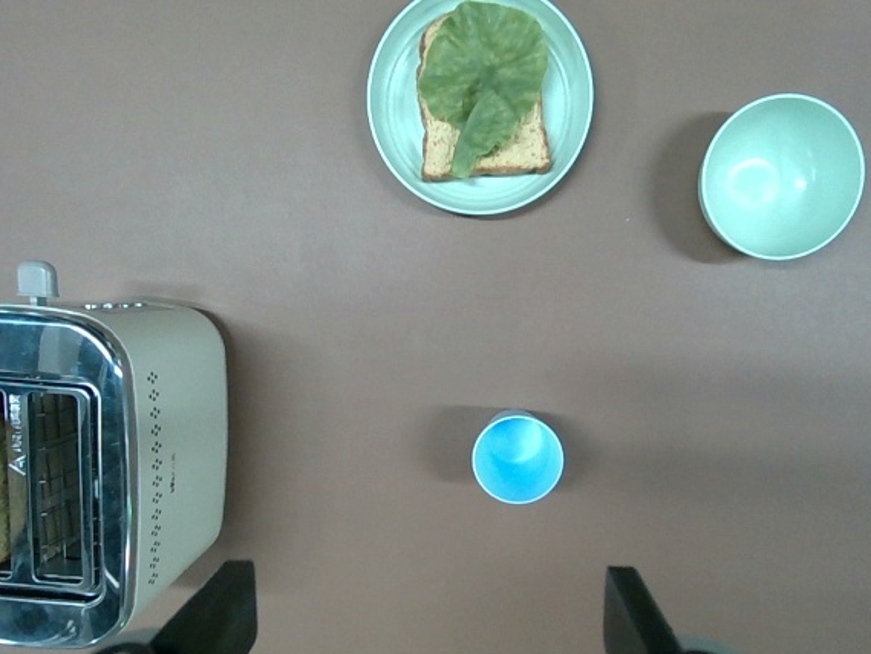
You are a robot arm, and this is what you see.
find the forward offset of the bright blue cup at <518, 457> from the fingertips along the gripper's pointing direction
Use millimetres. Answer: 413 mm
How far in front of the tool tip does the toaster at <81, 461> sit along the gripper's axis, ignoring sideways offset, in millimetres? Answer: 249 mm
Relative to where the hand is now, is the toaster at <81, 461> left or right? Answer: left
Where does the bright blue cup at <518, 457> sit, left or right, with respect to the gripper? Answer: right
